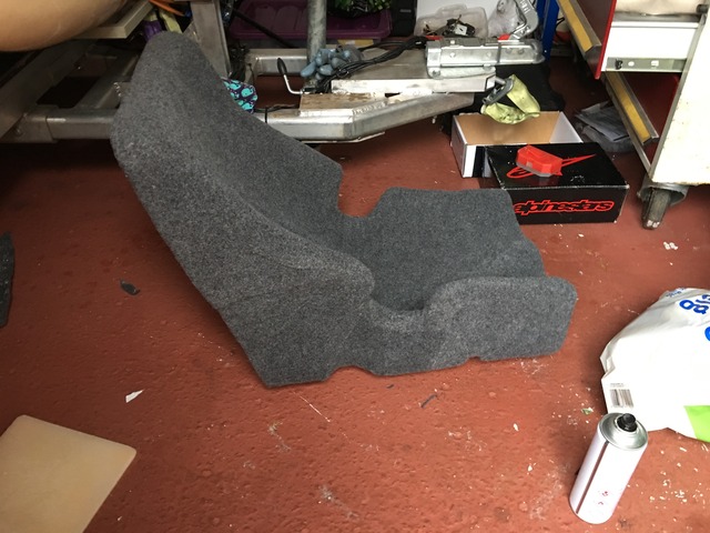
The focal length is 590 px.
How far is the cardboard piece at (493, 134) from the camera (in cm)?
185.1
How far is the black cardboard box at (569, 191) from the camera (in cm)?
165.9
